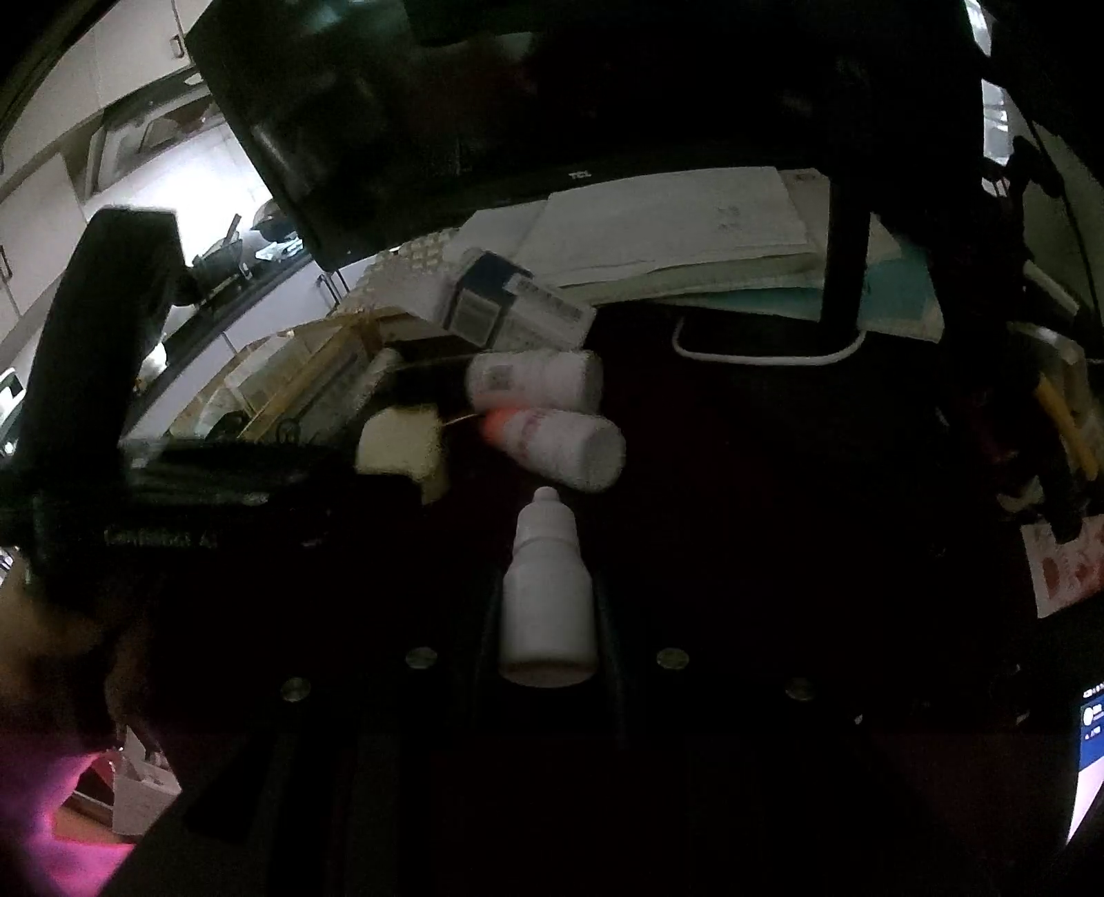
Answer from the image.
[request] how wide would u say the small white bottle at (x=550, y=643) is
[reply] The small white bottle at (x=550, y=643) is roughly 0.022 meters across.
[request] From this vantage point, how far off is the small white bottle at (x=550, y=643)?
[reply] Looking through the camera, the small white bottle at (x=550, y=643) is about 0.090 meters away.
